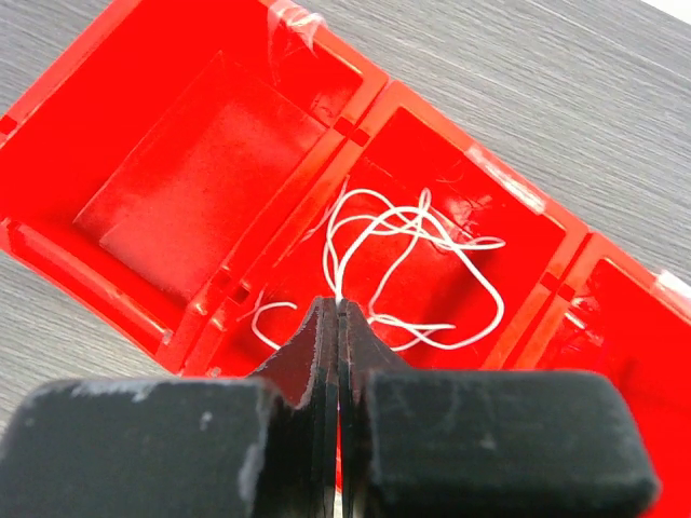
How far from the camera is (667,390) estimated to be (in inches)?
9.56

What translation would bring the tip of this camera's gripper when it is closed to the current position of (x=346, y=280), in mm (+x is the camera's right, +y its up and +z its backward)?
(3, 7, -113)

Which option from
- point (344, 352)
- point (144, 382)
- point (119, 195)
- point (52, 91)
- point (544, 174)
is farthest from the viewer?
point (544, 174)

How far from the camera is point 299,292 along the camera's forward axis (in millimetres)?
258

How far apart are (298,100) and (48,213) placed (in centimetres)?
15.4

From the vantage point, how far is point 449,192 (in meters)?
0.24

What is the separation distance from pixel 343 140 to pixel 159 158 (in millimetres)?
131

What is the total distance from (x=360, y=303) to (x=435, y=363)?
0.06 meters

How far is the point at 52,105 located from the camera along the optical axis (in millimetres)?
183

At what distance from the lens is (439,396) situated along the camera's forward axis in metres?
0.03

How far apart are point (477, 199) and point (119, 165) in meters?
0.21

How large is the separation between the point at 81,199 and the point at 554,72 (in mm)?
320

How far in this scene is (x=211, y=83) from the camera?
265mm

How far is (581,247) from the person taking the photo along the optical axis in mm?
200

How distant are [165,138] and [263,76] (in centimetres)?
7.2

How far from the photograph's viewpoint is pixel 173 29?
0.701 ft

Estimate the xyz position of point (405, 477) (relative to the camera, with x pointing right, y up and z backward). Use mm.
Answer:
(4, -15, -30)

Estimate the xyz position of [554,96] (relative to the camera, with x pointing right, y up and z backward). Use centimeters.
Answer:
(14.6, 11.6, -29.5)

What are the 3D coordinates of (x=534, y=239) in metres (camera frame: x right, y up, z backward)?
(0.094, 0.011, -0.210)

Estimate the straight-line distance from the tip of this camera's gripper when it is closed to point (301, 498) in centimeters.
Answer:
9.3

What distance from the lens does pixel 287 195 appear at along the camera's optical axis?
0.19 m

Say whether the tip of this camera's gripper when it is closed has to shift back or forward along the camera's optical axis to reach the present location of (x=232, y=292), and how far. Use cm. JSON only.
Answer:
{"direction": "forward", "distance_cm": 3.0}

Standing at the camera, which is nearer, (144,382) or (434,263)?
(144,382)

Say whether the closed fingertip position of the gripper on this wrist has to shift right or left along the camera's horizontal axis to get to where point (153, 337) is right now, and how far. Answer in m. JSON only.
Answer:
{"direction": "left", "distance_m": 0.093}

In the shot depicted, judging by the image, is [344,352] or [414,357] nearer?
[344,352]

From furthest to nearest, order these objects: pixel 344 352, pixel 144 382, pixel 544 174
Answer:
pixel 544 174 > pixel 344 352 > pixel 144 382
